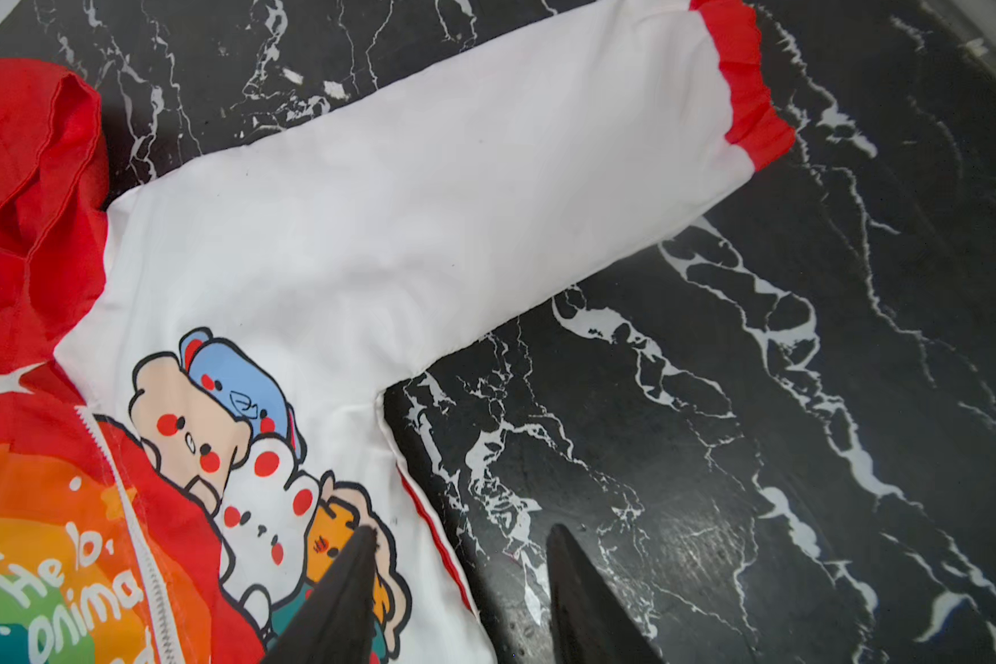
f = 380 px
To shift a zoomed-in viewing window from the white sleeve near 493,158 over to the animals near 214,430, would the window move left or right?
1. left
2. right
=> 1
If you pan a magnifier downward starting at the photo's top edge, which of the animals near 214,430 or the white sleeve near 493,158 does it pass over first?
1. the white sleeve
2. the animals
=> 1
If the white sleeve near 493,158 and the animals near 214,430 exchange spots in this image, where does the white sleeve near 493,158 sit relative to the animals near 214,430, right or left?
1. right
2. left
=> 2
After applying np.flipud to the image, which would appear higher, the animals near 214,430 or the white sleeve near 493,158?
1. the white sleeve
2. the animals
=> 2
